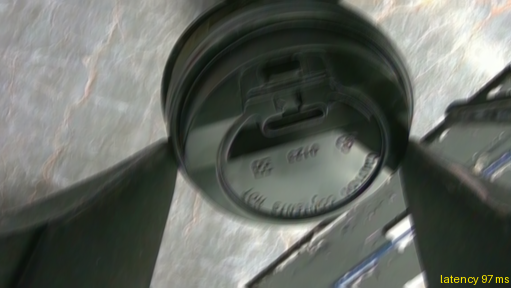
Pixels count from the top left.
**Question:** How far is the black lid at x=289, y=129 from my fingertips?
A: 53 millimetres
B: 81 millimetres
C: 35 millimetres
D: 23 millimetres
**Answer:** D: 23 millimetres

